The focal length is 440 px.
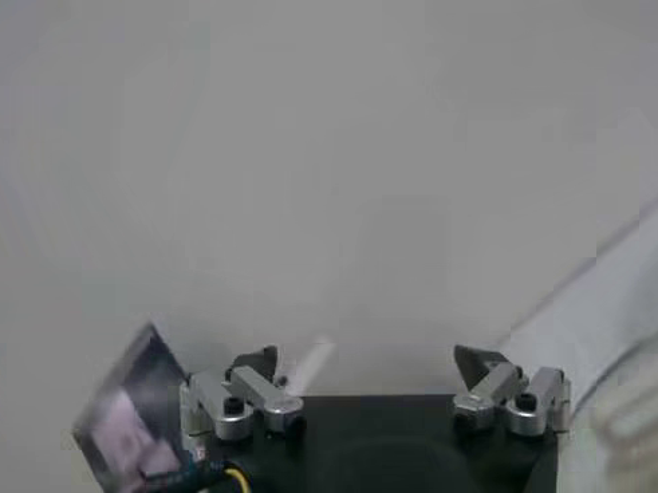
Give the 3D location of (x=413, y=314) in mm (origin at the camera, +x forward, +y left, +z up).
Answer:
(703, -136, -108)

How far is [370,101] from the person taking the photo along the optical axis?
0.648 meters

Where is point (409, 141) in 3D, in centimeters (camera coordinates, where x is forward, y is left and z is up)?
(64.5, -11.9, 15.4)

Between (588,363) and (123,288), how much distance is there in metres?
0.805

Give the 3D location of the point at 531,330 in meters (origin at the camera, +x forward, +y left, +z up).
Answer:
(0.605, -0.284, -0.117)

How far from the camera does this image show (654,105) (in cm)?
53.8

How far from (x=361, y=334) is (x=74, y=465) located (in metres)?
0.770

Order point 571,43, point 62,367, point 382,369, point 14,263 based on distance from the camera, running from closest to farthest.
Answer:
point 571,43 < point 382,369 < point 14,263 < point 62,367

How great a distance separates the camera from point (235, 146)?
73.0 cm

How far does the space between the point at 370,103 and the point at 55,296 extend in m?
0.716

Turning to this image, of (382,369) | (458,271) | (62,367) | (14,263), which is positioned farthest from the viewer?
(62,367)

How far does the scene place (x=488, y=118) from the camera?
60.4 cm

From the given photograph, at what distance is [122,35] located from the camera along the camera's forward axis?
0.728 metres

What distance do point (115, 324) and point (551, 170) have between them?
2.784 ft

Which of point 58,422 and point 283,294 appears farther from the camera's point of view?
point 58,422

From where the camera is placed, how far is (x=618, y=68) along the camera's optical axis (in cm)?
54.2

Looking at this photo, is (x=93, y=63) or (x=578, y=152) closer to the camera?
(x=578, y=152)

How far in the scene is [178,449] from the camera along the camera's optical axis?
0.773 metres

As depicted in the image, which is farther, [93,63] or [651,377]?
[93,63]

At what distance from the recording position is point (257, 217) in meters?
0.753

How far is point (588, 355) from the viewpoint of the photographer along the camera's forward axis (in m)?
0.451

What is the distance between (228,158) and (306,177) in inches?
5.46

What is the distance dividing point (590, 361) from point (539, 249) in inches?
8.42
